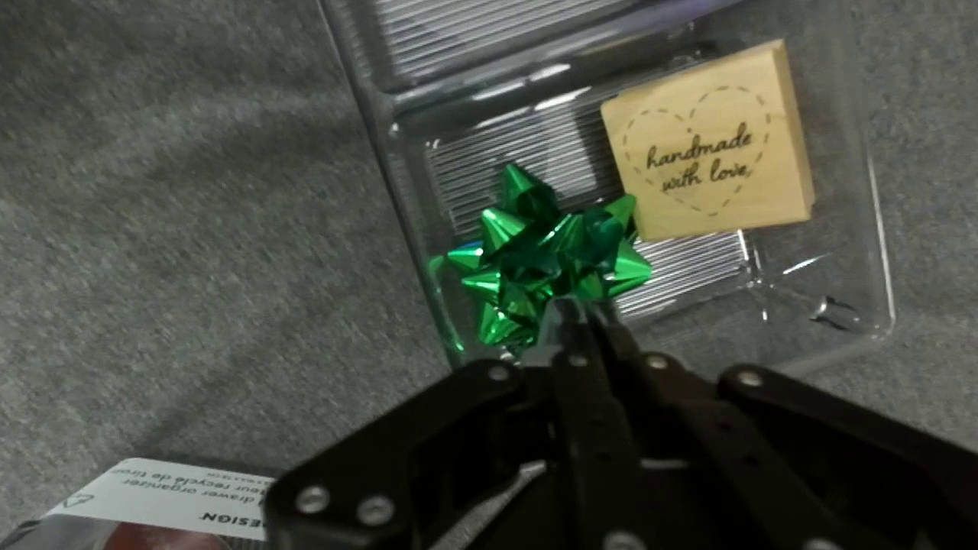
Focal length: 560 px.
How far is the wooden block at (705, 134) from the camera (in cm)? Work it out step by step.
Actual span ≈ 5.1 cm
Edges: (691, 69), (726, 231)
Apparent span = √((726 - 691)² + (231 - 69)²) = 166 px
Depth = focal length × actual span / apparent span = 560 × 5.1 / 166 = 17.2 cm
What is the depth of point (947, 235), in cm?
22.7
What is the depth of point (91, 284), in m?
0.200
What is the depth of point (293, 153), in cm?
19.7
